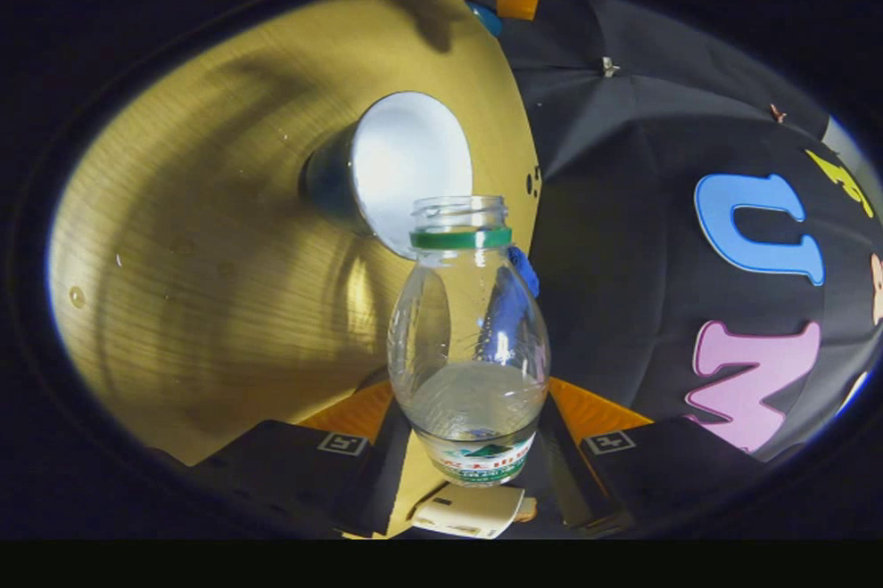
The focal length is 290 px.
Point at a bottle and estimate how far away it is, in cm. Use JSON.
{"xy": [468, 348], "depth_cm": 9.0}
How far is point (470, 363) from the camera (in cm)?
9.1
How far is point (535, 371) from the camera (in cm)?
9.9
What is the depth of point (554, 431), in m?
0.094
